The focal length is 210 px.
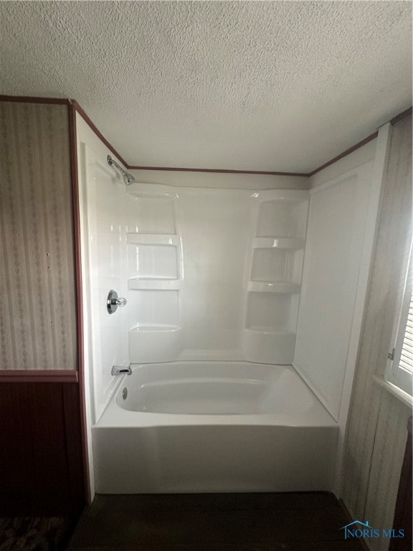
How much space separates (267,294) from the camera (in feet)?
6.47

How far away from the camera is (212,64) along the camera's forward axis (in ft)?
2.32

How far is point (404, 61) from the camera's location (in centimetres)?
69

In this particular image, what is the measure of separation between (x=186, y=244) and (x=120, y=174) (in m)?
0.73

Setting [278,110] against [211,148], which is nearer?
[278,110]

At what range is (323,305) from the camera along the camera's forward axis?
5.02 ft

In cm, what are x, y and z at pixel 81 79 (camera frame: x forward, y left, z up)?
(80, 46, 73)

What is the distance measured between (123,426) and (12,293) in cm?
91

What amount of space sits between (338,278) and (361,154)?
72cm

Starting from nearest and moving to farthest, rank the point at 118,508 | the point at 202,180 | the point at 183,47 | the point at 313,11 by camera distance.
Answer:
1. the point at 313,11
2. the point at 183,47
3. the point at 118,508
4. the point at 202,180

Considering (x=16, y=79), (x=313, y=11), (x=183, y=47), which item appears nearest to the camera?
(x=313, y=11)

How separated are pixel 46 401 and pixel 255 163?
6.43 feet

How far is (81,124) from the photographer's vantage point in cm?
101

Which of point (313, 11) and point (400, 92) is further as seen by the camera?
point (400, 92)

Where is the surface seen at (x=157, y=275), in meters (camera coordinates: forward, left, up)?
(1.95, 0.45, 0.00)

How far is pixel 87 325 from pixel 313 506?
63.5 inches

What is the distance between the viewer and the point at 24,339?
1.04 meters

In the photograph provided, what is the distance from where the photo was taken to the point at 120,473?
4.06 feet

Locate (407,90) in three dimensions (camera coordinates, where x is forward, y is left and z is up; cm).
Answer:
(82, -77, 71)

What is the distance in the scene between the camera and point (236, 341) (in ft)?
6.75

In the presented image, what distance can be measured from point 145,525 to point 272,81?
2098mm

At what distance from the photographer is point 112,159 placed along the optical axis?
1390 millimetres

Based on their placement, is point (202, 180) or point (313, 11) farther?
point (202, 180)
